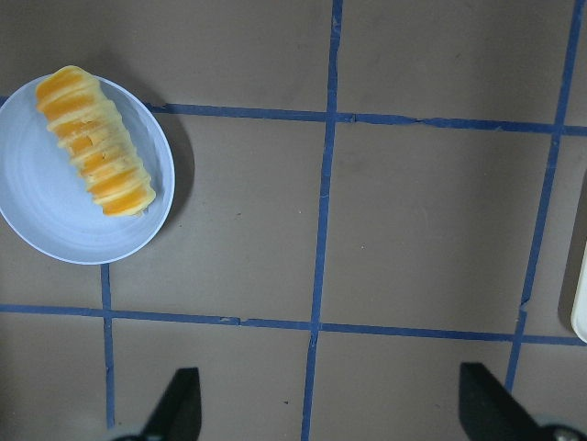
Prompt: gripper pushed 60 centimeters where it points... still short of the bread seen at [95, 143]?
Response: No.

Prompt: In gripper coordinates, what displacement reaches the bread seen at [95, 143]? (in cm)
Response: Move 20.5 centimeters to the left, 10.9 centimeters up and 25.9 centimeters forward.

